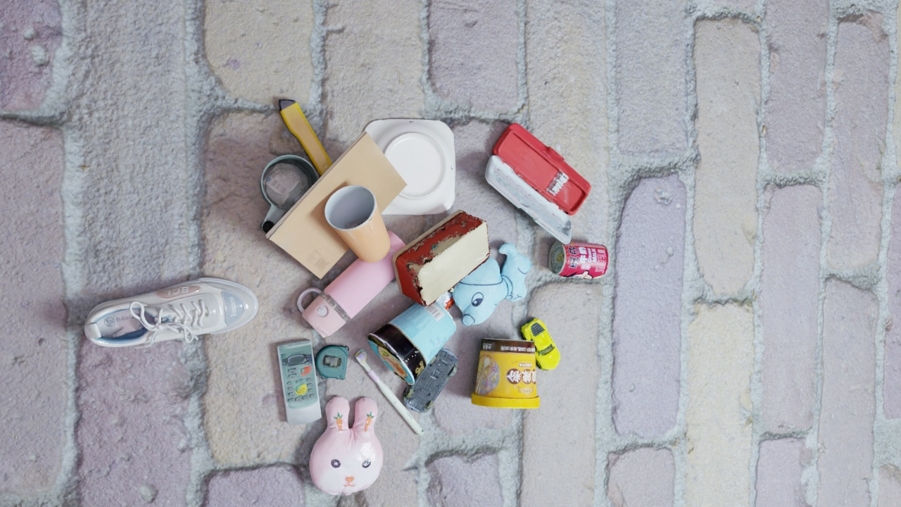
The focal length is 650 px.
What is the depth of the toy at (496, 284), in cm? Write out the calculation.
Endpoints: (461, 320), (529, 259)
True span ~ 16.2 cm
Span in pixels = sqrt((529 - 461)**2 + (320 - 259)**2) = 91 px
Depth = focal length * true span / span in pixels = 650 * 16.2 / 91 = 115.7 cm
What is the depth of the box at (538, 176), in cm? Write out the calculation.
Endpoints: (494, 144), (577, 211)
True span ~ 18.9 cm
Span in pixels = sqrt((577 - 494)**2 + (211 - 144)**2) = 107 px
Depth = focal length * true span / span in pixels = 650 * 18.9 / 107 = 114.8 cm
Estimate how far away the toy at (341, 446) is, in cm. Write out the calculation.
Endpoints: (342, 396), (342, 494)
True span ~ 16.2 cm
Span in pixels = 494 - 396 = 98 px
Depth = focal length * true span / span in pixels = 650 * 16.2 / 98 = 107.4 cm
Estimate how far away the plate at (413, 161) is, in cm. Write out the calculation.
Endpoints: (409, 118), (409, 215)
True span ~ 16.3 cm
Span in pixels = 215 - 118 = 97 px
Depth = focal length * true span / span in pixels = 650 * 16.3 / 97 = 109.2 cm
